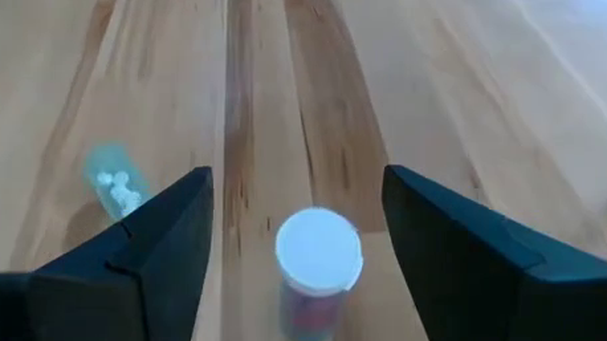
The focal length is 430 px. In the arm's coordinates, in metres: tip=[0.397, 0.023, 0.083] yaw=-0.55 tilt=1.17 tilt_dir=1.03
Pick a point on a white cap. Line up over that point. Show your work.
White cap: at (318, 246)
Spot straight below the gripper: (300, 242)
Gap right in the image ≈ 0.006 m
Gap up in the image ≈ -0.001 m
Image right, in the arm's axes = (cos(yaw), sin(yaw)) = (cos(-0.55), sin(-0.55)) = (0.853, -0.523)
Image up, in the arm's axes = (-sin(yaw), cos(yaw)) = (0.523, 0.853)
Move = gap right × image right + gap up × image up = 0.006 × (0.853, -0.523) + (-0.001) × (0.523, 0.853) = (0.005, -0.004) m
Target = tip + move = (0.397, 0.023) + (0.005, -0.004) = (0.402, 0.019) m
Length of the move = √(0.005² + (-0.004)²) = 0.006 m
Lined up already (within 0.02 m)? 0.006 < 0.02, so yes
